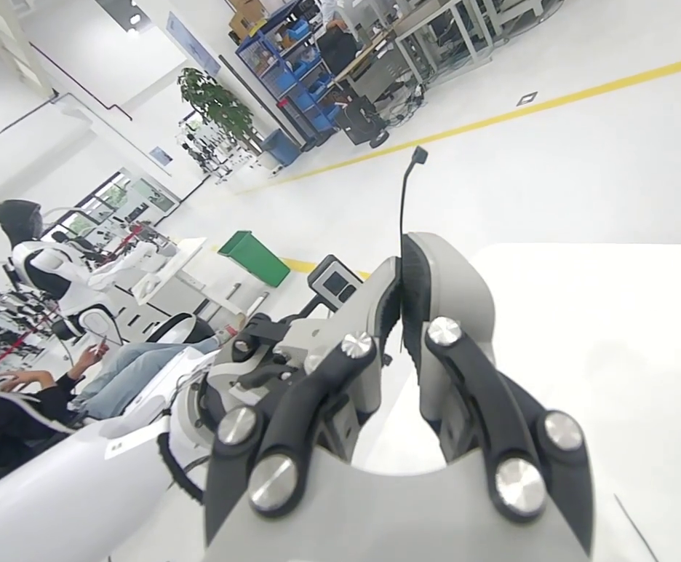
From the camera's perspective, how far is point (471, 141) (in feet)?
7.18

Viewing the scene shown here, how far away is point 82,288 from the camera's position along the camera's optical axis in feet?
7.92

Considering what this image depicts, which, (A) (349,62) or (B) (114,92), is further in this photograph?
(B) (114,92)

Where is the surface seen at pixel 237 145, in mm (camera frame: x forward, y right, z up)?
(5703, -1665, 2305)

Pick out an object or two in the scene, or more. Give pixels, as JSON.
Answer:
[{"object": "black zip tie", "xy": [420, 156]}]

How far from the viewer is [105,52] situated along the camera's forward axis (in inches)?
231.88

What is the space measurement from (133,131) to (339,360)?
24.479 feet

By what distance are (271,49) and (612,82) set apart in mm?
4075

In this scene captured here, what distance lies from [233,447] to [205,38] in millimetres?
5485

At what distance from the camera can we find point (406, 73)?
3.69 meters

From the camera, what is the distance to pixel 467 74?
9.916 ft

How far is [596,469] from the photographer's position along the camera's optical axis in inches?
10.71

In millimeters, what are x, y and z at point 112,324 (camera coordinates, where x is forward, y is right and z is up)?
(2517, -1463, -266)

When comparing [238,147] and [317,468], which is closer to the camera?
[317,468]

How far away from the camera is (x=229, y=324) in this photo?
2.75 meters

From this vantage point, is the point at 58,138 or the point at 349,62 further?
the point at 58,138

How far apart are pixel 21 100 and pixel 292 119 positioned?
4.44 metres

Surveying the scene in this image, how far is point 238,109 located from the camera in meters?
4.92
